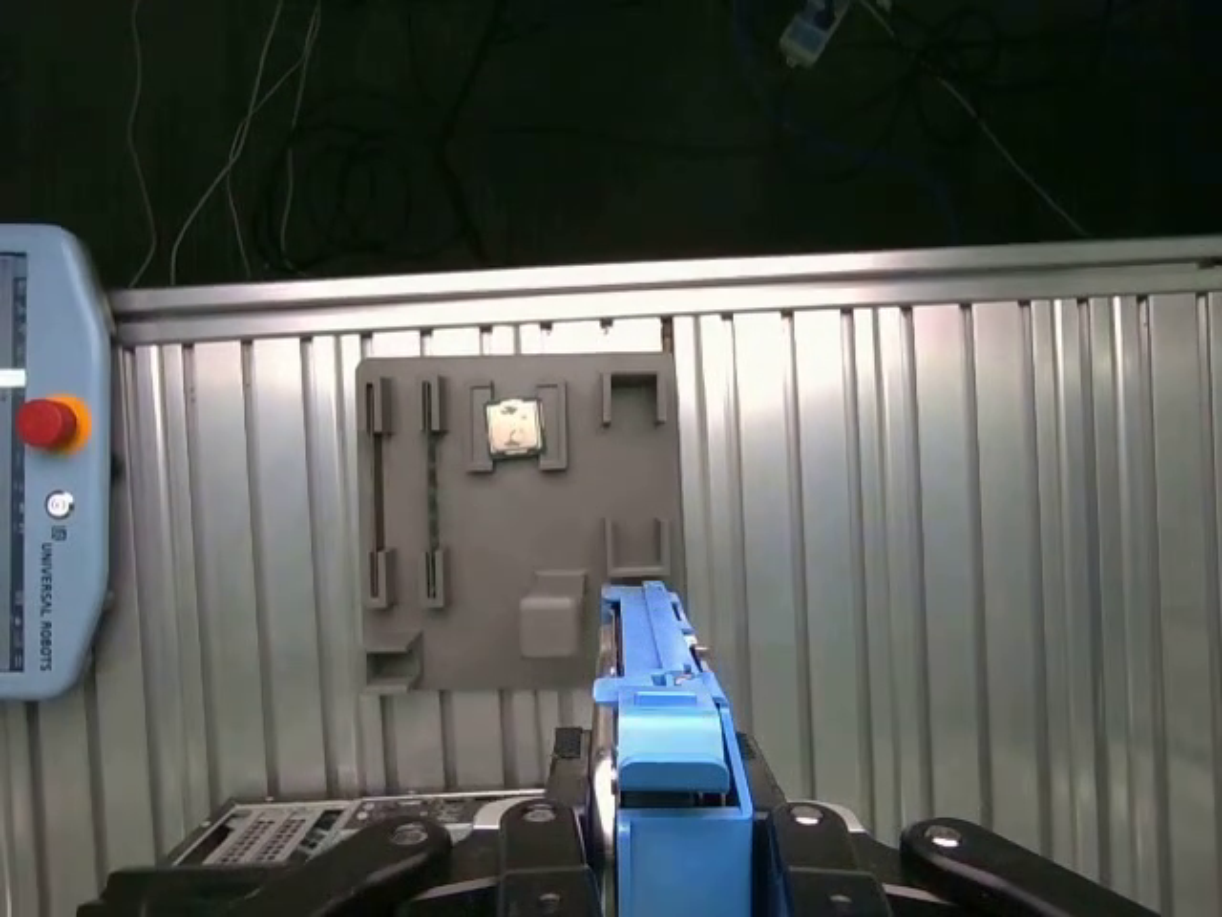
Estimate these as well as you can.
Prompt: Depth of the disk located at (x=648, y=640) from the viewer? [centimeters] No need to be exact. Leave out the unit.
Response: 18

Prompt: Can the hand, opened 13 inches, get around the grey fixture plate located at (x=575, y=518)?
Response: Yes.

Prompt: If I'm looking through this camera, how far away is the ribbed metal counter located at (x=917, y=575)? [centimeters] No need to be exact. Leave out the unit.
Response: 50

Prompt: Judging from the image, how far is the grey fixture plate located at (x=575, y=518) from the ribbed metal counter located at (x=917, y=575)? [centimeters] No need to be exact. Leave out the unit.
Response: 23

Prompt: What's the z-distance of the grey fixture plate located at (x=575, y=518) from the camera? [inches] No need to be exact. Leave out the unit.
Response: 19

